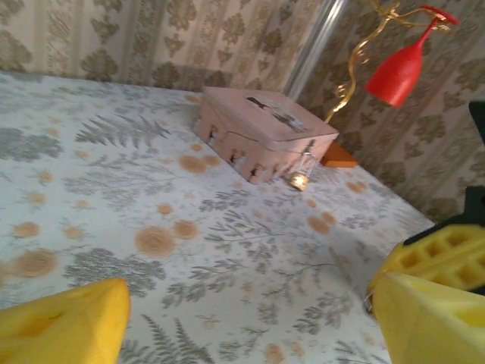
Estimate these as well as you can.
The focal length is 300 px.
The left/right gap between the gripper fingers and the padlock at (300, 176) measures 4 inches right.
To center on the pink tin at (258, 136), the arm must translate right.
Looking through the camera, the pink tin at (258, 136) is about 18 inches away.
The camera sees the padlock at (300, 176) at a depth of 21 inches.
